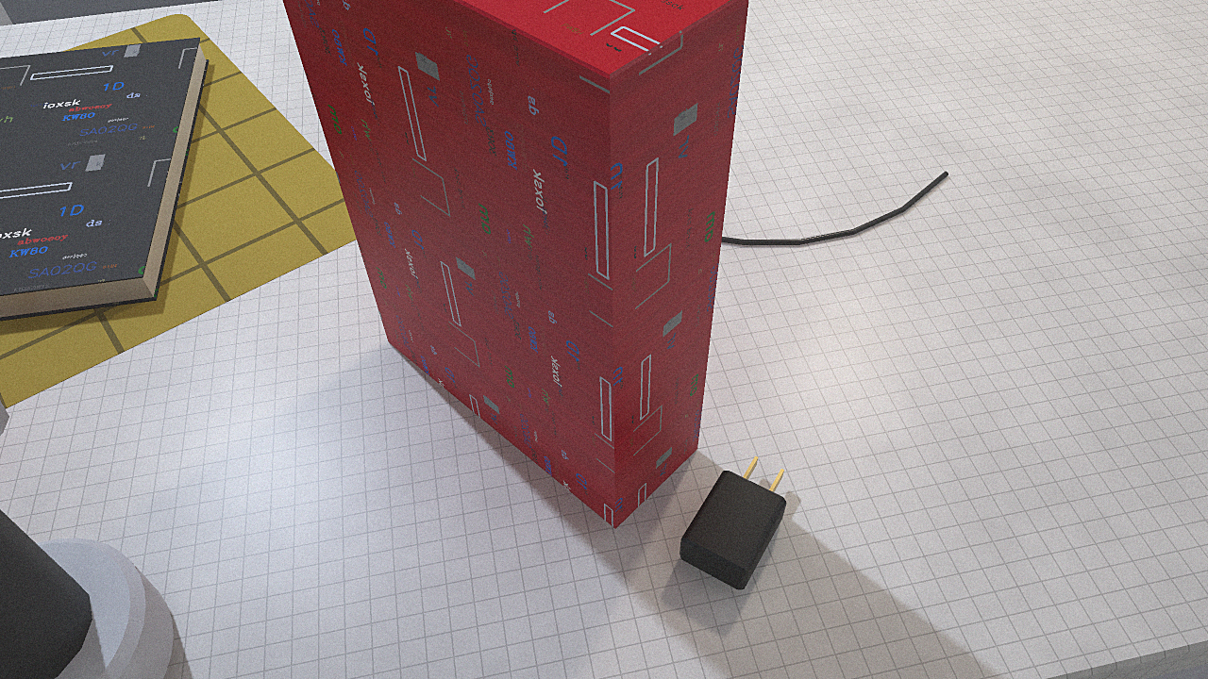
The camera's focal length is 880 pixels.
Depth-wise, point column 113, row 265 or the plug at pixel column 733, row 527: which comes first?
the plug at pixel column 733, row 527

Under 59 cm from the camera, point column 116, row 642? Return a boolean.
true

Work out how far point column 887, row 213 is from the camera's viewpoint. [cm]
about 51.4 cm

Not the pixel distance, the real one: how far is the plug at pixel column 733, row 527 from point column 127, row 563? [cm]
about 24.1 cm

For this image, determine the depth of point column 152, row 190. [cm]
about 51.4 cm

